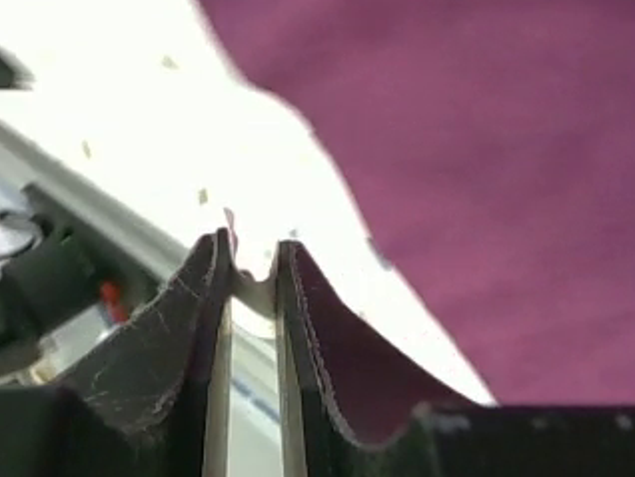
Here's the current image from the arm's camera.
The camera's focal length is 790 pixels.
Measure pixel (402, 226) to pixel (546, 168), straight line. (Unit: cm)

7.3 centimetres.

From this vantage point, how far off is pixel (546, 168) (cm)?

21.5 centimetres.

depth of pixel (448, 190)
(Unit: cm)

25.1 centimetres.

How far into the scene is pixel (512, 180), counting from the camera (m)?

0.227 metres.

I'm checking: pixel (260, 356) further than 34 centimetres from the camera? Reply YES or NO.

YES.

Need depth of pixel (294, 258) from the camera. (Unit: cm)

12.9 centimetres.

